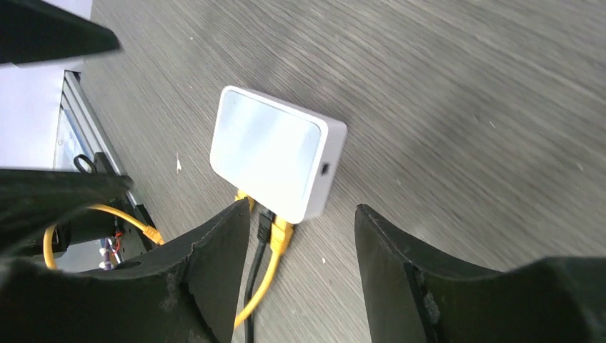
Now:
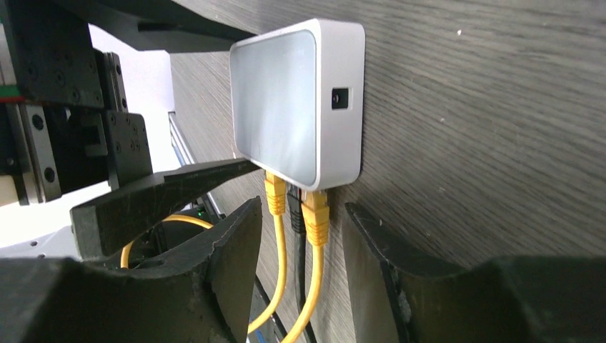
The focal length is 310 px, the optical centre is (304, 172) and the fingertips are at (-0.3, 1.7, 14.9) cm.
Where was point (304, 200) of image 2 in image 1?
[276, 223]
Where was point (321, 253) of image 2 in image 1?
[278, 259]
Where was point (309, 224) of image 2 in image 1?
[276, 239]
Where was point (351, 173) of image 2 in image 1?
[317, 214]
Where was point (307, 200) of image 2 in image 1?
[279, 223]
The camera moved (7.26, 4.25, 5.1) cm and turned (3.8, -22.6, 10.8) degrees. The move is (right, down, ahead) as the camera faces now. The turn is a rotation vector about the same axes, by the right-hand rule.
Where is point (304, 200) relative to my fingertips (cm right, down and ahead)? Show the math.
In image 1: (276, 223)
Lens distortion: small
Without the rotation = (276, 223) rotated by (-3.8, 22.6, -10.8) degrees = (414, 240)
Parallax in x = 414 − 304 = 110 px
Pixels from centre = 414 − 304 = 110 px
Depth = (focal length × move right − pixels from centre × move ahead) / parallax = (310 × 7.26 − 110 × 5.1) / 110 = (2250.6 − 561) / 110 = 1689.6 / 110 = 15.4 cm
Right of the camera = (x − centre x) × depth / focal length = (304 − 304) × 15.4 / 310 = 0.0 cm
Down from the camera = (y − centre y) × depth / focal length = (200 − 172) × 15.4 / 310 = 1.4 cm
From the fingertips = (right, down, depth) − fingertips = (0.0, 1.4, 15.4) − (-0.3, 1.7, 14.9) = (0.3, -0.3, 0.5) cm
If I closed now, would that point be between the fingertips? maybe
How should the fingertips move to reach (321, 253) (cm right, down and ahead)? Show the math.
In image 1: (278, 259)
Lens distortion: small
Without the rotation = (278, 259) rotated by (-3.8, 22.6, -10.8) degrees = (425, 279)
Parallax in x = 425 − 321 = 104 px
Pixels from centre = 425 − 304 = 121 px
Depth = (focal length × move right − pixels from centre × move ahead) / parallax = (310 × 7.26 − 121 × 5.1) / 104 = (2250.6 − 617.1) / 104 = 1633.5 / 104 = 15.7 cm
Right of the camera = (x − centre x) × depth / focal length = (321 − 304) × 15.7 / 310 = 0.9 cm
Down from the camera = (y − centre y) × depth / focal length = (253 − 172) × 15.7 / 310 = 4.1 cm
From the fingertips = (right, down, depth) − fingertips = (0.9, 4.1, 15.7) − (-0.3, 1.7, 14.9) = (1.2, 2.4, 0.8) cm
If I closed now, would that point be between the fingertips? no
